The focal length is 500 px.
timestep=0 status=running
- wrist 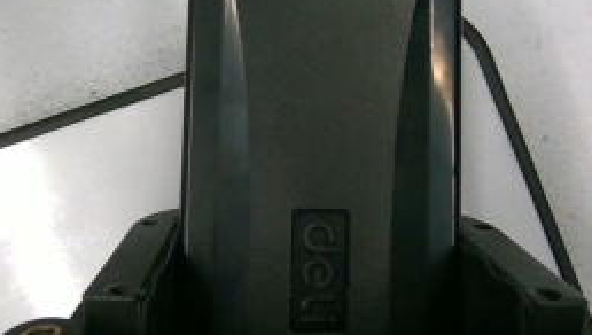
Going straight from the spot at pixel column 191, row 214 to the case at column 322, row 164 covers 0.02 m.
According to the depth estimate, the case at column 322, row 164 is 0.08 m from the camera.
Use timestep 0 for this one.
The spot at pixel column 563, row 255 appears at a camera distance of 0.12 m.
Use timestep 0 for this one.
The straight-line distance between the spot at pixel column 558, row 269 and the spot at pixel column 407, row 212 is 0.06 m.
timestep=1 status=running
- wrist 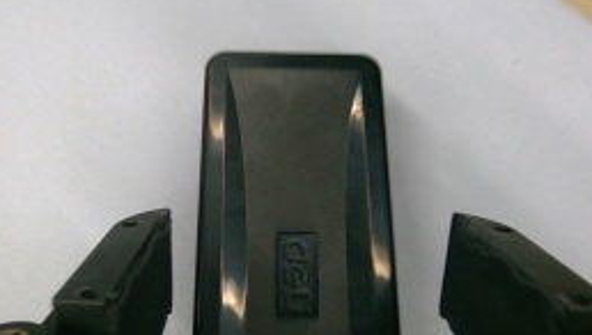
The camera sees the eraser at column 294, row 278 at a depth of 0.11 m.
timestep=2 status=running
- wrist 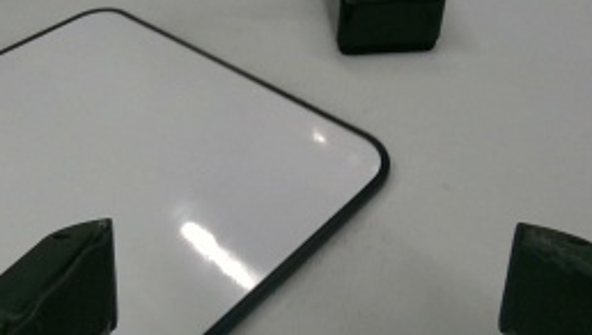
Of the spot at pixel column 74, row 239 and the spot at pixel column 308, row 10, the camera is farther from the spot at pixel column 308, row 10.
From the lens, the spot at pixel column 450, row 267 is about 0.16 m away.
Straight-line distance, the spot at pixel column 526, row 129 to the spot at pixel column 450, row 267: 0.08 m.
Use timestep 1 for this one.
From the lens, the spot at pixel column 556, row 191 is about 0.16 m away.
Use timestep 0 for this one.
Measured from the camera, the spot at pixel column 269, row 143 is 0.08 m away.
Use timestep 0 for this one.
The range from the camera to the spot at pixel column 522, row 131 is 0.13 m.
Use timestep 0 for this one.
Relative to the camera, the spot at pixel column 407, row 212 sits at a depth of 0.08 m.
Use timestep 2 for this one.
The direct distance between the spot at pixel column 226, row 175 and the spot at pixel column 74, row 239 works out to 0.11 m.
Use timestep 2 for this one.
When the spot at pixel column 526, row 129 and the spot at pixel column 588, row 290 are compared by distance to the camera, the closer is the spot at pixel column 588, row 290.
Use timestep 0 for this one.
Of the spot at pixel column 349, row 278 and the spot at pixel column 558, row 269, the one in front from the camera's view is the spot at pixel column 349, row 278.
